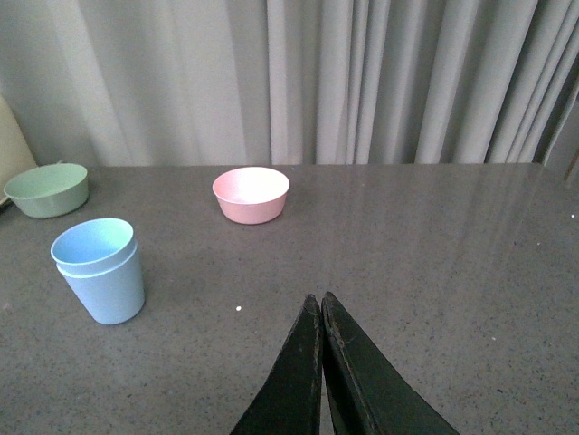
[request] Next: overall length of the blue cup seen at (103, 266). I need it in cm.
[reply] 11.6cm
